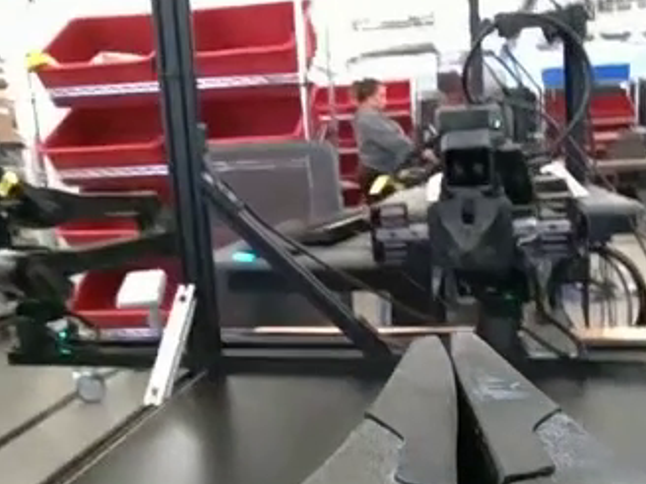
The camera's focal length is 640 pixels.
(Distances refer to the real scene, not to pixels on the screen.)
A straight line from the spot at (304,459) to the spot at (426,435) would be 507 millimetres long.
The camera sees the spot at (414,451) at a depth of 65 millimetres.
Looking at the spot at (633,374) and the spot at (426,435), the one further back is the spot at (633,374).
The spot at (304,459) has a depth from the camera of 548 millimetres.
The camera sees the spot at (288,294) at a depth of 1070 millimetres.
